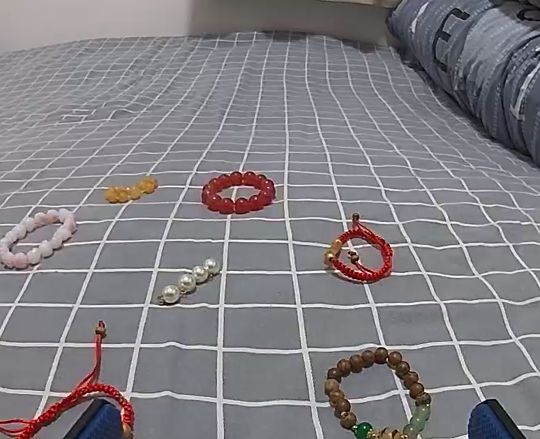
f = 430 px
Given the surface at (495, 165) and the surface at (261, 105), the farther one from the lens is the surface at (261, 105).
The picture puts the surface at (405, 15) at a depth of 1.036 m.
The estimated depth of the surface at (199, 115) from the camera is 0.703 m.
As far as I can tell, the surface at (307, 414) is 0.201 m from the camera.
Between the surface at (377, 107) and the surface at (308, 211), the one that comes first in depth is the surface at (308, 211).
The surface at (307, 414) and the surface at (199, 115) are 0.588 m apart.
